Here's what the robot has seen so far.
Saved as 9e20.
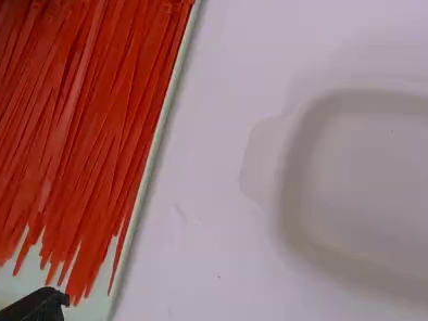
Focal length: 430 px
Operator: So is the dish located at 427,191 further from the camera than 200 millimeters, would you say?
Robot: yep
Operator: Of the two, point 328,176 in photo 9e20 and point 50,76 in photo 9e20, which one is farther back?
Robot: point 50,76 in photo 9e20
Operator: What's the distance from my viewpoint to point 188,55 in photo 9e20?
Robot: around 363 millimeters
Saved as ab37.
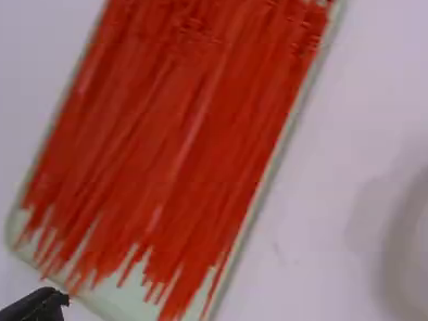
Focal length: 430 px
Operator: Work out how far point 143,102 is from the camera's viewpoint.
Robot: around 439 millimeters
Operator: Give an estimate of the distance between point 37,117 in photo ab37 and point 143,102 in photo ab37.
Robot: around 154 millimeters
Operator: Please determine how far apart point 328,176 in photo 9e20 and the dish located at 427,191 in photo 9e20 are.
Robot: around 72 millimeters
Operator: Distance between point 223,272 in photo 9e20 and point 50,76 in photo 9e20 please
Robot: around 226 millimeters
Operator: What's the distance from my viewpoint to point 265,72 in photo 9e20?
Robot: around 341 millimeters
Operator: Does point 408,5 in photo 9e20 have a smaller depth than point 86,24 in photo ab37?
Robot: yep
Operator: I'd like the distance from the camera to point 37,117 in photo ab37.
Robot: around 518 millimeters
